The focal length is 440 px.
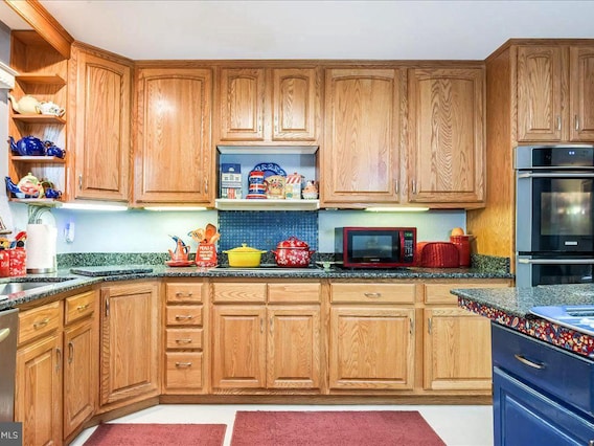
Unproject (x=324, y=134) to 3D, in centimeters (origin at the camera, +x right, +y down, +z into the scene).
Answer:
(19, -61, 304)

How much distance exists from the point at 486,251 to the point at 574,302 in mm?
1690

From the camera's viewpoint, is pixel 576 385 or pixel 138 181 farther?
pixel 138 181

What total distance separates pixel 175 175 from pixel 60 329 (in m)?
1.29

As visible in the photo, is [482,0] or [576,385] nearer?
[576,385]

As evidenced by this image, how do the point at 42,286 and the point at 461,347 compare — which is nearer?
the point at 42,286

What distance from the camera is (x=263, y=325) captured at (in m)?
2.75

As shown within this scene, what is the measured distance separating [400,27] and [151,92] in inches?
65.6

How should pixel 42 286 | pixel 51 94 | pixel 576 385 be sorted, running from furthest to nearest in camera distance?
1. pixel 51 94
2. pixel 42 286
3. pixel 576 385

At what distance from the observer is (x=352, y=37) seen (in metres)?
2.70

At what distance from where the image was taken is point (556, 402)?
1.19 metres

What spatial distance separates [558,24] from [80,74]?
9.48 feet

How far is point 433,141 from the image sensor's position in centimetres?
306

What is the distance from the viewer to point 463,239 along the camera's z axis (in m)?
3.26

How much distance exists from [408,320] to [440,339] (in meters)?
0.24

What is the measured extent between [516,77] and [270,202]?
1.76m

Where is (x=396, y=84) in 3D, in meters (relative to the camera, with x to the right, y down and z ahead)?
(0.69, -0.96, 3.07)

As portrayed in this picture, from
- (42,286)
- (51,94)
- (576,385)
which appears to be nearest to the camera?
(576,385)

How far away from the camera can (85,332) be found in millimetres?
2305

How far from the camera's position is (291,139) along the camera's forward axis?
304 centimetres

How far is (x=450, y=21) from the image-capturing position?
8.25 ft

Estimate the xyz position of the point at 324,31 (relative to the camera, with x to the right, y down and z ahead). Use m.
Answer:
(0.16, -1.13, 2.62)

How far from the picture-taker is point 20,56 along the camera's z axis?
8.56 feet
